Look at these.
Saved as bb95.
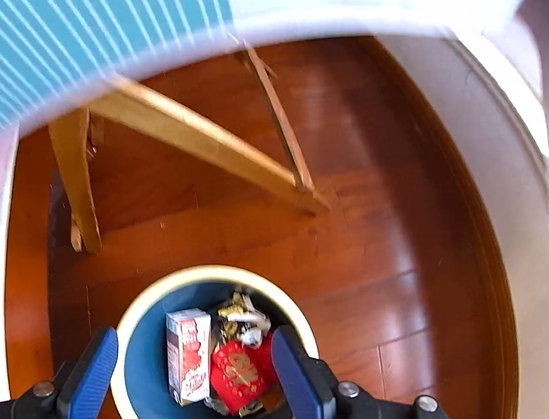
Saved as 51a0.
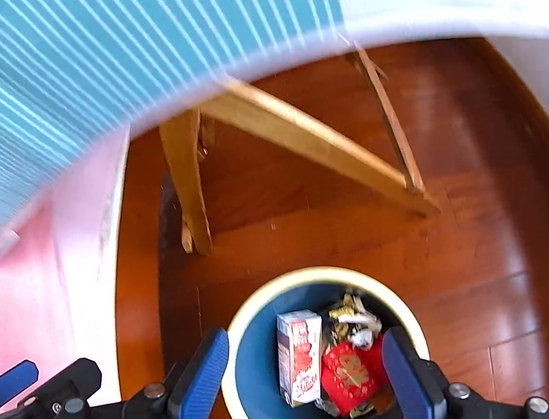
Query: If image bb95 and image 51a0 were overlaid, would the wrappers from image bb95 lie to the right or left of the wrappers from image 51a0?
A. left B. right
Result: A
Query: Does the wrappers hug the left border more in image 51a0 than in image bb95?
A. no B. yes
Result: A
